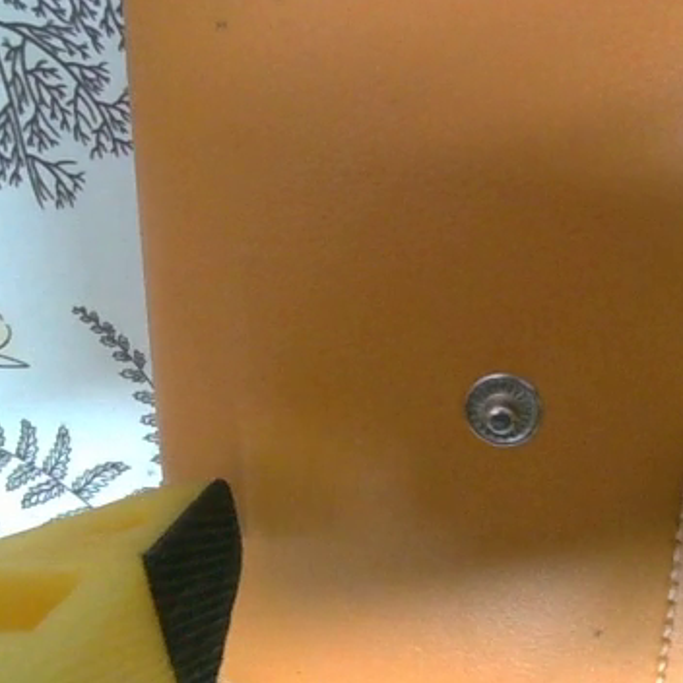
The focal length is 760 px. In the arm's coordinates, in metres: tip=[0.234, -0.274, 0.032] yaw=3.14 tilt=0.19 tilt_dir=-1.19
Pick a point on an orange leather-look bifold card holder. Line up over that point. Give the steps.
Orange leather-look bifold card holder: pixel (456, 167)
Going straight down, the gripper lands at: (467, 514)
Offset right in the picture ≈ 0.000 m
Offset up in the picture ≈ 0.044 m
Picture right, in the arm's axes = (cos(yaw), sin(yaw)) = (cos(3.14), sin(3.14)) = (-1.000, 0.002)
Picture up, in the arm's axes = (-sin(yaw), cos(yaw)) = (-0.002, -1.000)
Move = offset right * picture right + offset up * picture up = 0.000 * (-1.000, 0.002) + 0.044 * (-0.002, -1.000) = (0.000, -0.044) m
Target = tip + move = (0.234, -0.274) + (0.000, -0.044) = (0.234, -0.318) m
Distance to move = sqrt(0.000^2 + (-0.044)^2) = 0.044 m
Lined up before the move (within 0.02 m)? 0.044 >= 0.02, so no
